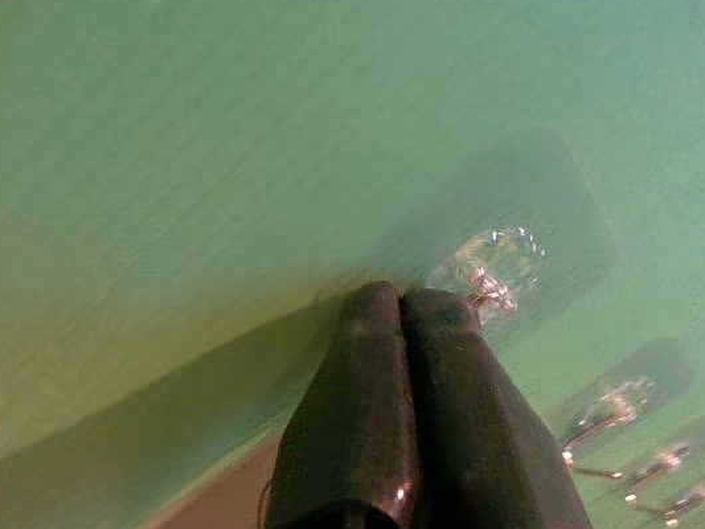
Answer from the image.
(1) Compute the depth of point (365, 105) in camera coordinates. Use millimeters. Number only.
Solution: 76
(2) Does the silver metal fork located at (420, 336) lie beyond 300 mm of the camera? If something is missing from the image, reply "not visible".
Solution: not visible
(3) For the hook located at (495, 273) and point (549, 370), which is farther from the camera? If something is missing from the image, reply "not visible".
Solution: point (549, 370)
